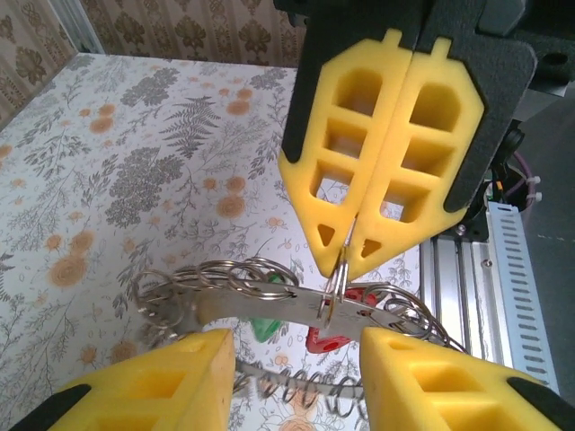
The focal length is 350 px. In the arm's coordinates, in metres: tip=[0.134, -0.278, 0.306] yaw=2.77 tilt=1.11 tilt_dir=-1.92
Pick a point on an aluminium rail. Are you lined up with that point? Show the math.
Aluminium rail: at (455, 283)
Where the gripper would land if it went straight down: below the picture
Offset right in the picture ≈ 0.177 m
Offset up in the picture ≈ 0.158 m
Picture right, in the arm's axes = (cos(yaw), sin(yaw)) = (cos(2.77), sin(2.77)) = (-0.932, 0.363)
Picture up, in the arm's axes = (-sin(yaw), cos(yaw)) = (-0.363, -0.932)
Move = offset right · picture right + offset up · picture up = 0.177 · (-0.932, 0.363) + 0.158 · (-0.363, -0.932) = (-0.222, -0.083) m
Target = tip + move = (0.134, -0.278) + (-0.222, -0.083) = (-0.088, -0.361) m
Length of the move = √((-0.222)² + (-0.083)²) = 0.237 m
Lined up (within 0.02 m)? 0.237 ≥ 0.02, so no
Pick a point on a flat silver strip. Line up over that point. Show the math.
Flat silver strip: at (269, 303)
Where the gripper would land if it went straight down: below the picture
Offset right in the picture ≈ -0.009 m
Offset up in the picture ≈ 0.018 m
Picture right, in the arm's axes = (cos(yaw), sin(yaw)) = (cos(2.77), sin(2.77)) = (-0.932, 0.363)
Picture up, in the arm's axes = (-sin(yaw), cos(yaw)) = (-0.363, -0.932)
Move = offset right · picture right + offset up · picture up = -0.009 · (-0.932, 0.363) + 0.018 · (-0.363, -0.932) = (0.002, -0.020) m
Target = tip + move = (0.134, -0.278) + (0.002, -0.020) = (0.136, -0.298) m
Length of the move = √(0.002² + (-0.020)²) = 0.02010 m
Lined up before moving (within 0.02 m)? 0.02010 ≥ 0.02, so no
